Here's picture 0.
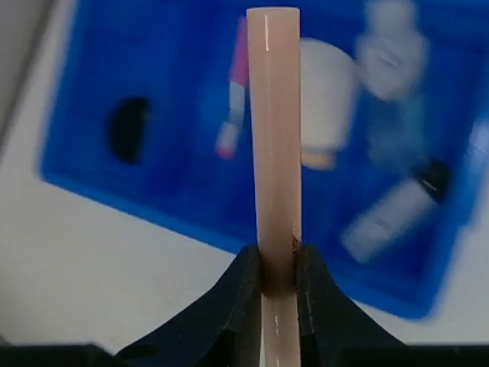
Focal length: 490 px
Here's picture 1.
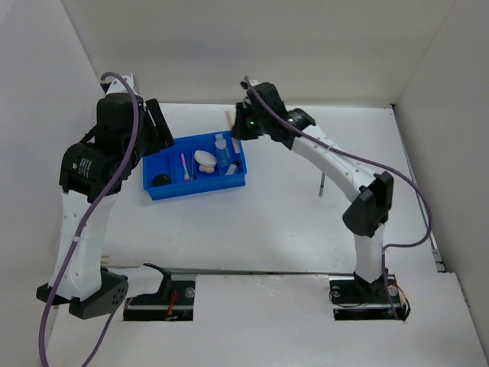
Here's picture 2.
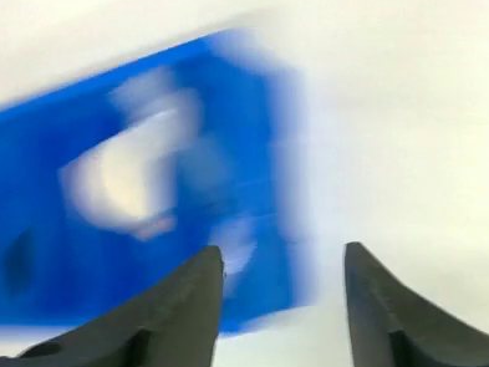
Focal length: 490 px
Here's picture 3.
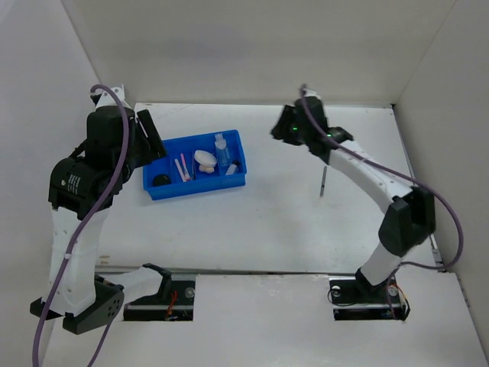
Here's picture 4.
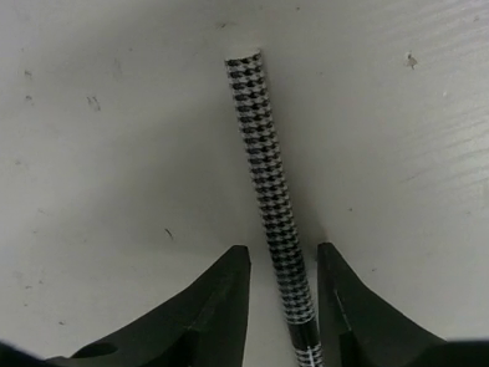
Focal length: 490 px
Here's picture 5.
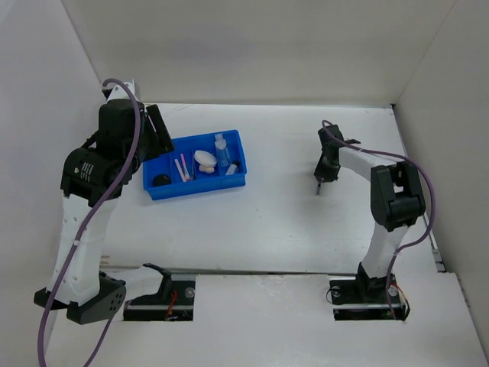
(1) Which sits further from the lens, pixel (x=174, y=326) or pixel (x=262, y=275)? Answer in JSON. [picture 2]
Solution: {"answer": "pixel (x=262, y=275)"}
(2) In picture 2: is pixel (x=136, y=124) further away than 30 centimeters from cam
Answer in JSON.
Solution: {"answer": true}
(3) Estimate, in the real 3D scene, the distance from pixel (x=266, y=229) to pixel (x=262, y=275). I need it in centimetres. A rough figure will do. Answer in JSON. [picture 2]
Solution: {"answer_cm": 3}
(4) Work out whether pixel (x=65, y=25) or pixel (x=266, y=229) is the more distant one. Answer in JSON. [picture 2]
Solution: {"answer": "pixel (x=65, y=25)"}
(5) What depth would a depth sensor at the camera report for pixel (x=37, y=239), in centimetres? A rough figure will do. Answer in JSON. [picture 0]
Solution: {"answer_cm": 56}
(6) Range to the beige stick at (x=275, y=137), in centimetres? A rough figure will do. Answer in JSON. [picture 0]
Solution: {"answer_cm": 12}
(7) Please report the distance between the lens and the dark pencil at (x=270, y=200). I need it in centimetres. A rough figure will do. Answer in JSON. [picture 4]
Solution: {"answer_cm": 14}
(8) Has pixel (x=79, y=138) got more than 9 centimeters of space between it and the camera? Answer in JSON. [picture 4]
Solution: {"answer": true}
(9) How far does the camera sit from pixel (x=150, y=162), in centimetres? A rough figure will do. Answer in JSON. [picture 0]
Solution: {"answer_cm": 42}
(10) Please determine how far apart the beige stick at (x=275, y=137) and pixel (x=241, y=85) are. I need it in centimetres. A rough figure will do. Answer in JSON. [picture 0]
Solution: {"answer_cm": 31}
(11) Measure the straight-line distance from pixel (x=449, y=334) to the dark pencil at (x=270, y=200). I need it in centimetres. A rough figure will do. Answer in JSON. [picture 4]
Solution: {"answer_cm": 8}
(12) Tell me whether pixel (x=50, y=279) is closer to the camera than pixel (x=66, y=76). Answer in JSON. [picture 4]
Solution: {"answer": false}
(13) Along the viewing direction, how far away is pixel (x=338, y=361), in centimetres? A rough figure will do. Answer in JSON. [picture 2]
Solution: {"answer_cm": 35}
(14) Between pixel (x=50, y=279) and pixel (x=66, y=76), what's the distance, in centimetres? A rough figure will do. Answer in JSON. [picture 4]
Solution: {"answer_cm": 7}
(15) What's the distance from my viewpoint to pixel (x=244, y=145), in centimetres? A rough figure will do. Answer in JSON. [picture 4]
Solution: {"answer_cm": 14}
